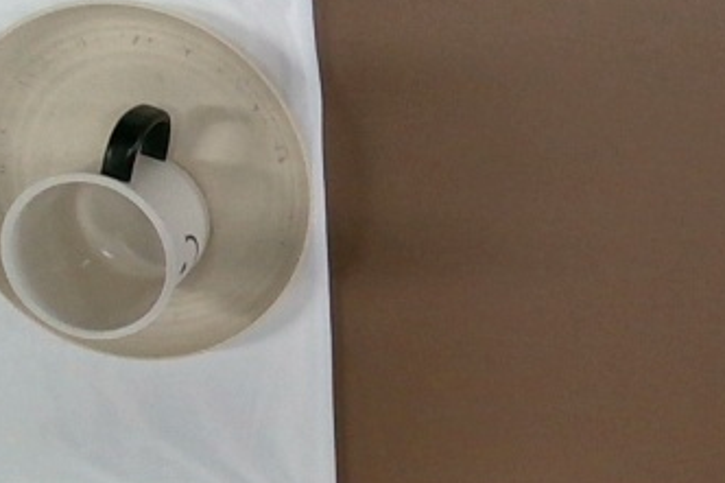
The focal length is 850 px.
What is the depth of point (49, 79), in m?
0.519
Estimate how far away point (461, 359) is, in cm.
59.0
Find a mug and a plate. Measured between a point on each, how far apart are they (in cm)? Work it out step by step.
Mug: pixel (108, 245), depth ≈ 55.5 cm
Plate: pixel (247, 156), depth ≈ 53.6 cm
Gap across the image ≈ 11.3 cm
Depth gap = 55.5 − 53.6 = 1.9 cm
Total distance = √(gap across the image² + depth gap²) = √(11.3² + 1.9²) = 11.5 cm
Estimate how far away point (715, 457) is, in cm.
61.5
